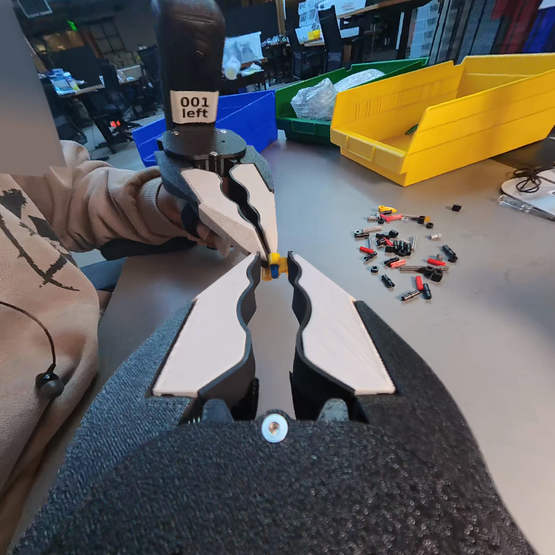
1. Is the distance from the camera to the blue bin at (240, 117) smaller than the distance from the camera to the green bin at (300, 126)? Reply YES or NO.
YES.
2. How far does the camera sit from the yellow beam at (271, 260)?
The estimated depth of the yellow beam at (271, 260) from the camera is 148 mm.
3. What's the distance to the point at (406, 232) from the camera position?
Looking through the camera, the point at (406, 232) is about 280 mm away.
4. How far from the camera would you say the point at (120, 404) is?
From the lens, the point at (120, 404) is about 60 mm away.
